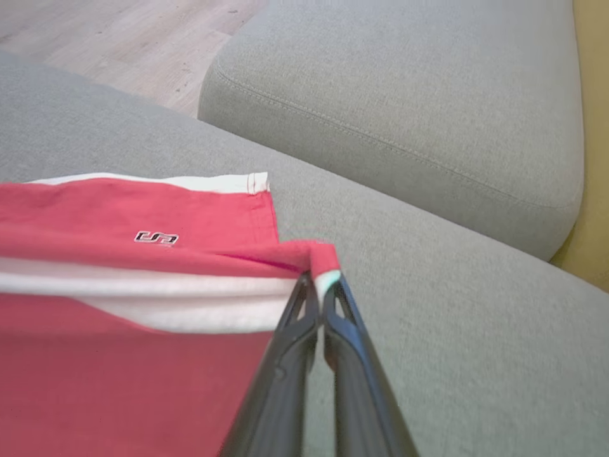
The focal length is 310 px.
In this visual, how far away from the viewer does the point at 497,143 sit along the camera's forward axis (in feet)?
1.294

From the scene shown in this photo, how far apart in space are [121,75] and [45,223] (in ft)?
2.961

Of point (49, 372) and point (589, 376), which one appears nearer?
point (49, 372)

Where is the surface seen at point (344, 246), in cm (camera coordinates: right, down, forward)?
(3.3, 1.5, 25.5)

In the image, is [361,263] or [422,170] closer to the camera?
[361,263]

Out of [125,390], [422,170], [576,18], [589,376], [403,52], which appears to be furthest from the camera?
[576,18]

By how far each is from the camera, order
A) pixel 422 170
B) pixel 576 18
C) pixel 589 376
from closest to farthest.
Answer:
pixel 589 376, pixel 422 170, pixel 576 18

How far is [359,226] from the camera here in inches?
10.69

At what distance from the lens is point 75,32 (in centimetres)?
103.4

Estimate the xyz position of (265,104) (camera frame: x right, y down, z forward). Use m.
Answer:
(-0.051, -0.164, 0.431)

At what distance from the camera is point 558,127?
42.7 cm

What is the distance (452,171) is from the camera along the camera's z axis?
1.280 ft

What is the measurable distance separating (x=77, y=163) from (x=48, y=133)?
0.171 feet

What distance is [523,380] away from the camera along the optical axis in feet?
0.694

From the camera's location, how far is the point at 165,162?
28.5 cm

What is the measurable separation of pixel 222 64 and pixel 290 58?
0.096 metres

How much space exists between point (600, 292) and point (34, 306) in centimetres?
45.8

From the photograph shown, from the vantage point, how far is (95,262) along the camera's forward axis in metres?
0.174

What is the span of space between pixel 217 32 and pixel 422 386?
1.239 m

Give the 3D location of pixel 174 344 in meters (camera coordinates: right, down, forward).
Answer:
(-0.077, 0.069, 0.182)

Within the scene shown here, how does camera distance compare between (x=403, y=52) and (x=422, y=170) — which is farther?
(x=403, y=52)

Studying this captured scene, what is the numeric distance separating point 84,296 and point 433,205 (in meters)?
0.373

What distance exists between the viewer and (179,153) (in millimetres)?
294
